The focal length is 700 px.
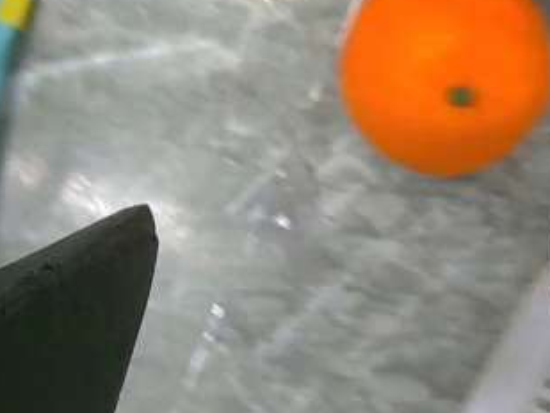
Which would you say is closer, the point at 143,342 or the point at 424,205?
the point at 424,205

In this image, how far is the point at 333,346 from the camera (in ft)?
1.013

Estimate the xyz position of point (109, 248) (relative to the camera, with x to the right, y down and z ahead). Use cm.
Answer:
(-2.9, 0.7, 13.2)

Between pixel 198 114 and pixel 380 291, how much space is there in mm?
107

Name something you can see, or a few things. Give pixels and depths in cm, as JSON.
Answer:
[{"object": "orange", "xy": [447, 66], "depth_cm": 22.1}]

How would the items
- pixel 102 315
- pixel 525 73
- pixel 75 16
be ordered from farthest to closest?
pixel 75 16 → pixel 525 73 → pixel 102 315

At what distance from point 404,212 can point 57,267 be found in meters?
0.201

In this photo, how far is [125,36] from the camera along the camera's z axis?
0.290 meters

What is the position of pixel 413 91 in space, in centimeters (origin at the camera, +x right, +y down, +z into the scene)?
(4.6, -3.8, 22.6)

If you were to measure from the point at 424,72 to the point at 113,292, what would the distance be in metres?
0.132

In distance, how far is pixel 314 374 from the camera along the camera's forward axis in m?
0.312

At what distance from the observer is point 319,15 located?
0.281 m

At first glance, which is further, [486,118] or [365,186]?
[365,186]

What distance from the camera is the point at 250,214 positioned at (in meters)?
0.300

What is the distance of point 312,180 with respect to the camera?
295 mm

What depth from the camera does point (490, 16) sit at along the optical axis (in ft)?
0.722

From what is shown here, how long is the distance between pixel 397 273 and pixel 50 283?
0.684 feet

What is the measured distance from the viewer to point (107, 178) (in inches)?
11.91
